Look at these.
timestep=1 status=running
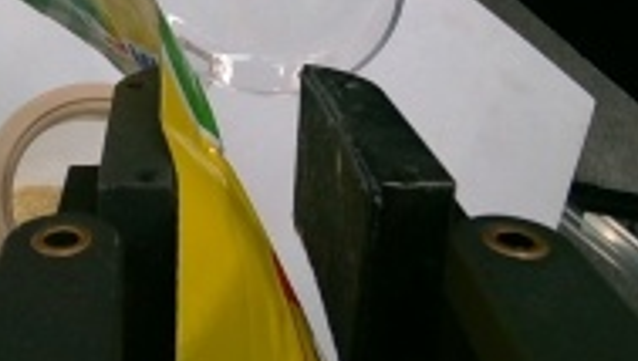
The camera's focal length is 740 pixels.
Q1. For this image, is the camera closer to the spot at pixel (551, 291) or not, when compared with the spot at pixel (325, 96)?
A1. yes

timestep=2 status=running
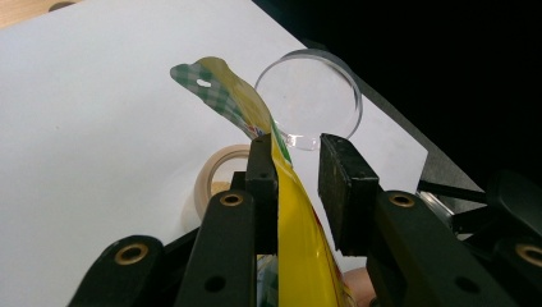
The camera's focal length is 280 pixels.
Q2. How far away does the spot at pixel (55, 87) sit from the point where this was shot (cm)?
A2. 28.1cm

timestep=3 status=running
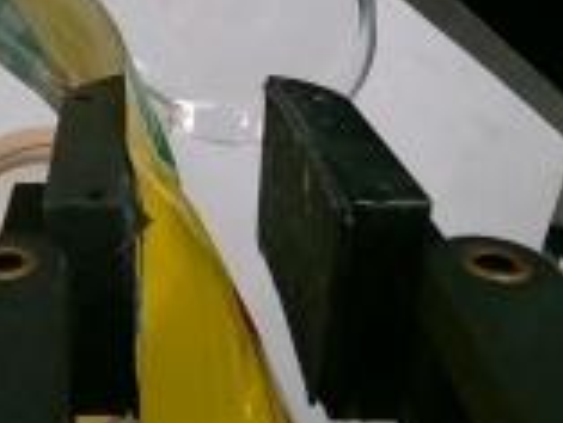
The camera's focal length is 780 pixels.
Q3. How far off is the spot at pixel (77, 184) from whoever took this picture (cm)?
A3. 8.2cm

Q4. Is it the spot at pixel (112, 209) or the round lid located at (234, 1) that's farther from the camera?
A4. the round lid located at (234, 1)

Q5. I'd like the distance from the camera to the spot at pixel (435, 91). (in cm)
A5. 47.0cm

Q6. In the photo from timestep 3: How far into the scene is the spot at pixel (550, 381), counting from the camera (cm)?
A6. 6.8cm

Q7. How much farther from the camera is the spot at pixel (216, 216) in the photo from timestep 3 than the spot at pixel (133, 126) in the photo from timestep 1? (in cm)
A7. 26.7cm

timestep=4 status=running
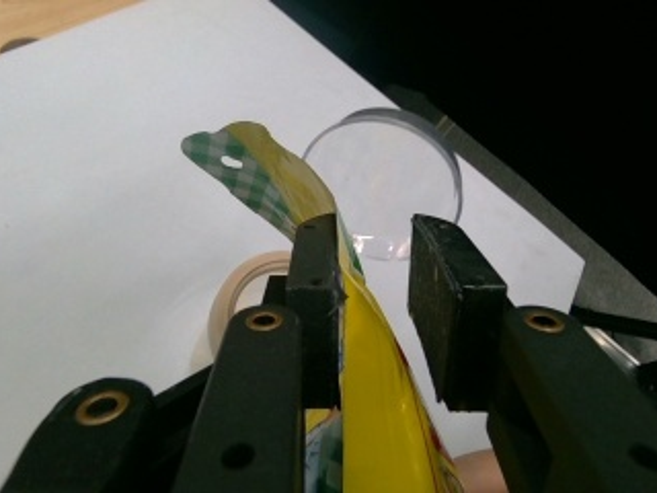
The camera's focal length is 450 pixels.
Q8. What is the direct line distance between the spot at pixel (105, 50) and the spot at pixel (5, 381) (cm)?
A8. 27.4cm

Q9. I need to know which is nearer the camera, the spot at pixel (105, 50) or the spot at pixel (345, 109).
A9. the spot at pixel (105, 50)

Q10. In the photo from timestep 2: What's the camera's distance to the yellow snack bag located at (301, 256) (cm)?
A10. 7.3cm

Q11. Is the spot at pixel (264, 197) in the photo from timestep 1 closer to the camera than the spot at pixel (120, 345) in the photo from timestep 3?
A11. no

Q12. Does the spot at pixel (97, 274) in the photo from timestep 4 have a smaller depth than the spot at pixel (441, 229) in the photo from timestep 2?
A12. no

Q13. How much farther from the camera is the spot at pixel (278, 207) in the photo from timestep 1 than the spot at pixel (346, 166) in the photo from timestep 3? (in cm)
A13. 26.5cm

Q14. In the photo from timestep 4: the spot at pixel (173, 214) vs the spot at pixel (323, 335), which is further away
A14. the spot at pixel (173, 214)

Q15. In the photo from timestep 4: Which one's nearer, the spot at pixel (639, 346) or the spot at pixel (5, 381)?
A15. the spot at pixel (5, 381)

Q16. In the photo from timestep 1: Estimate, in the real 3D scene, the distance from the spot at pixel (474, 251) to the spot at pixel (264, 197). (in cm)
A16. 27.7cm

